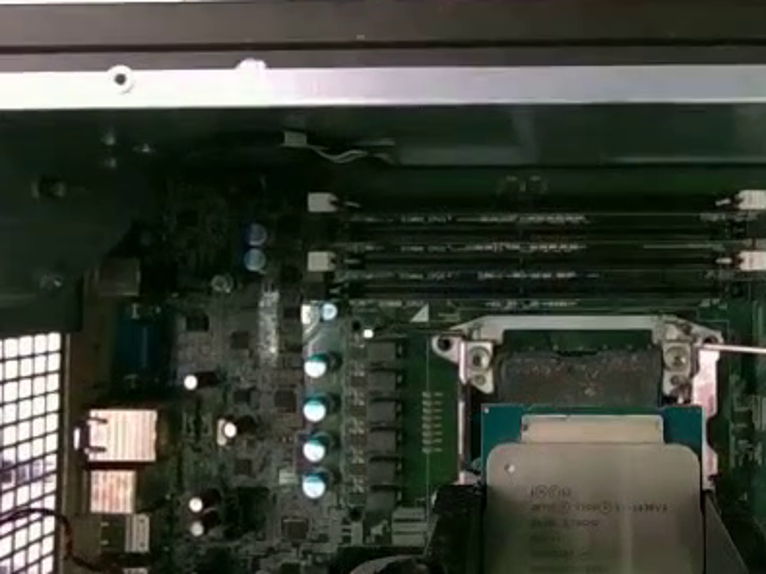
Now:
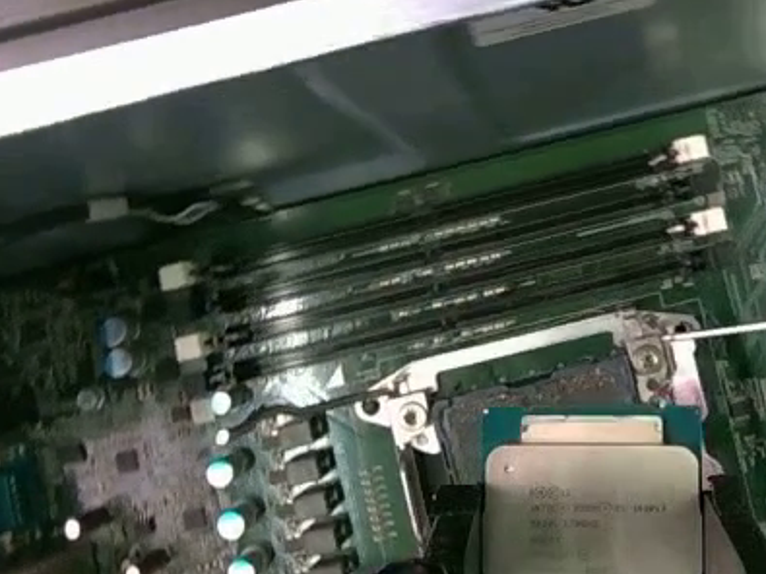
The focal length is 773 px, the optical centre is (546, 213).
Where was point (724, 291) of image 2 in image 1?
[750, 320]
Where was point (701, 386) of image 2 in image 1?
[715, 390]
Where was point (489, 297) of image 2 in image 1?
[560, 279]
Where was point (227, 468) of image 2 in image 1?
[322, 365]
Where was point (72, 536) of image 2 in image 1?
[190, 388]
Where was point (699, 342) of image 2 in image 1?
[722, 353]
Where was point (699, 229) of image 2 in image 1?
[744, 265]
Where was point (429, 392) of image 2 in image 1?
[495, 343]
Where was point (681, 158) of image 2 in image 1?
[743, 205]
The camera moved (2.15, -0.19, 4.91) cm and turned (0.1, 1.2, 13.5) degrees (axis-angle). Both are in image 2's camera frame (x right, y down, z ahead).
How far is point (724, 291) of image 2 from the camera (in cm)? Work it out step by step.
In image 1: (750, 320)
Lens distortion: small
With the camera's turn undone = (750, 320) rotated by (-0.1, -1.2, -13.5) degrees = (752, 272)
Disparity in x = 752 - 724 = 28 px
Pixels from centre = 752 - 546 = 206 px
Depth = (focal length × move right - pixels from centre × move ahead) / disparity = (773 × 2.15 - 206 × 4.91) / 28 = (1661.95 - 1011.46) / 28 = 650.49 / 28 = 23.2 cm
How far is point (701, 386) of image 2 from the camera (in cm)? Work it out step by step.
In image 1: (715, 390)
Lens distortion: small
With the camera's turn undone = (715, 390) rotated by (-0.1, -1.2, -13.5) degrees = (735, 348)
Disparity in y = 348 - 386 = -38 px
Pixels from centre = 348 - 213 = 135 px
Depth = (focal length × move down - pixels from centre × move ahead) / disparity = (773 × (-0.19) - 135 × 4.91) / (-38) = (-146.87 - 662.85) / (-38) = -809.72 / (-38) = 21.3 cm
